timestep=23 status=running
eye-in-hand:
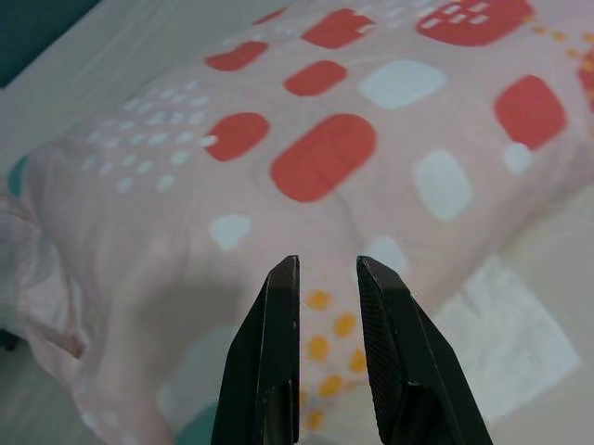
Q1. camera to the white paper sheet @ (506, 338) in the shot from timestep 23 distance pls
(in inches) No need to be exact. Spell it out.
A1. Twelve inches.

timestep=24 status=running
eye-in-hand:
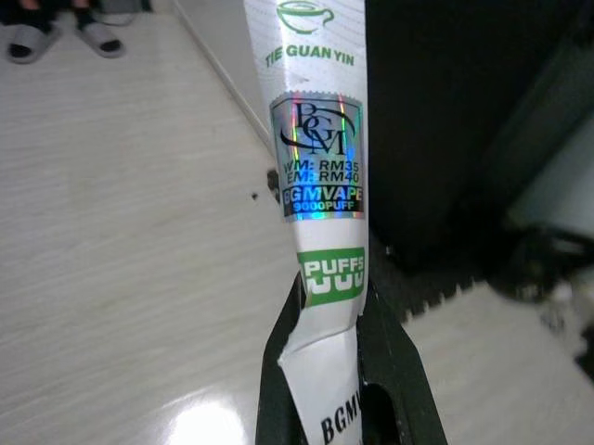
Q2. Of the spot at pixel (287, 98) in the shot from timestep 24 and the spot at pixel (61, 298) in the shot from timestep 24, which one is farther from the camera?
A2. The spot at pixel (61, 298) in the shot from timestep 24.

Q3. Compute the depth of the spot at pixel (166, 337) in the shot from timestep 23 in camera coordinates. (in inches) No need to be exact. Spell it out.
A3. Nine inches.

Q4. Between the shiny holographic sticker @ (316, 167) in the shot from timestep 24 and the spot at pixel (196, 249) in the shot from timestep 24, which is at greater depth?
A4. The spot at pixel (196, 249) in the shot from timestep 24.

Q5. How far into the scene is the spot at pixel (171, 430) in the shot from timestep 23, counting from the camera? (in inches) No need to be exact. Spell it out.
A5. Eight inches.

